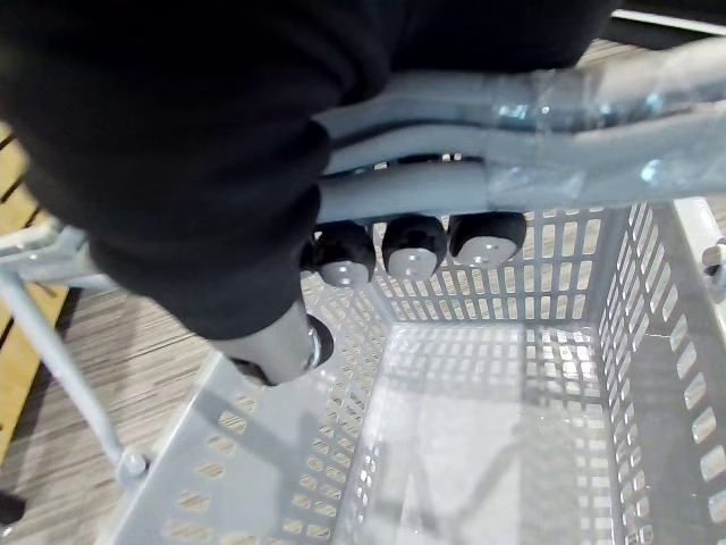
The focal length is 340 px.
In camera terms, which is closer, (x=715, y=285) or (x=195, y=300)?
(x=195, y=300)

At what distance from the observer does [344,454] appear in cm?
33.3

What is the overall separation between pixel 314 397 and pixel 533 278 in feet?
0.752

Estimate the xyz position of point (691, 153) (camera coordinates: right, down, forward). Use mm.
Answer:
(65, -25, 65)

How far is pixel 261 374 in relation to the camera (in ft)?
0.325

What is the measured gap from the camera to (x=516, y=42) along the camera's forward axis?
2.48 inches

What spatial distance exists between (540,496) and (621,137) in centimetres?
33.0

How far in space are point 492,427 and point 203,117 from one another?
1.201 feet

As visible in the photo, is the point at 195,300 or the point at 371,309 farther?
the point at 371,309

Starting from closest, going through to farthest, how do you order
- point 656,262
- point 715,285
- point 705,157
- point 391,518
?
point 705,157 < point 715,285 < point 656,262 < point 391,518

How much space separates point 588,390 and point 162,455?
35.1 centimetres

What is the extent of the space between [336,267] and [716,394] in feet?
0.553

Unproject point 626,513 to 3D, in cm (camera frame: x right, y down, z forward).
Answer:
(20.4, 17.0, 25.2)

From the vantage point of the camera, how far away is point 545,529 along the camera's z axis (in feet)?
0.926

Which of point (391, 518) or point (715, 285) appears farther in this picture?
point (391, 518)

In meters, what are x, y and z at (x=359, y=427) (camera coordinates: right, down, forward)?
(0.005, 0.149, 0.361)

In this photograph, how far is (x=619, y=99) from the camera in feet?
0.214

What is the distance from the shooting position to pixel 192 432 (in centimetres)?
19.6

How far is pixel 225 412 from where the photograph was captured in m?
0.217

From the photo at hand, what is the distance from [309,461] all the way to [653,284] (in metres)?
0.274

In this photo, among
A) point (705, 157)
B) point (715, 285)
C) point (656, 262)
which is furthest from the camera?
point (656, 262)

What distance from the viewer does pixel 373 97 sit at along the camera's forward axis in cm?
6.6

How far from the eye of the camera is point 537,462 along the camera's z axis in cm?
30.9
